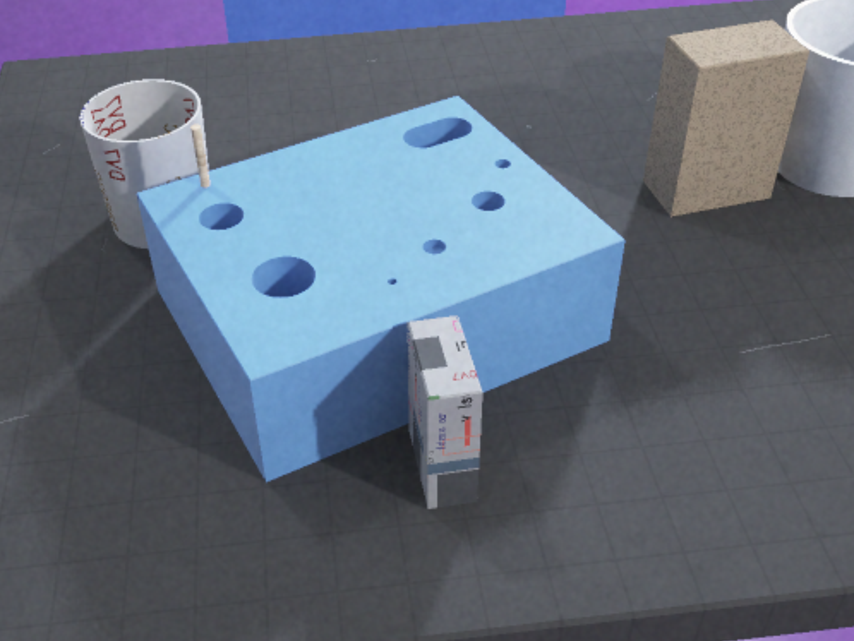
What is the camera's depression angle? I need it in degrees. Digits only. 42
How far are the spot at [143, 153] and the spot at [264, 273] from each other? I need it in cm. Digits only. 11.5
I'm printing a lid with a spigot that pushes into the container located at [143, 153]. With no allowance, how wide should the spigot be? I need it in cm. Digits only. 6.2
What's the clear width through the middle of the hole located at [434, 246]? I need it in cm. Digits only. 1.1
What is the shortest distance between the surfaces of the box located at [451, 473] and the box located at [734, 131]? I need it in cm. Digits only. 20.3
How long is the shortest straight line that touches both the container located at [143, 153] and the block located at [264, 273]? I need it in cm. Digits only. 2.9
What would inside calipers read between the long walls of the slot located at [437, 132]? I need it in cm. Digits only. 2.1
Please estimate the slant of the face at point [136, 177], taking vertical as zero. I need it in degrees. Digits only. 3
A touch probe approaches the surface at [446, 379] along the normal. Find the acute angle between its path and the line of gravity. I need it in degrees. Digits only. 0
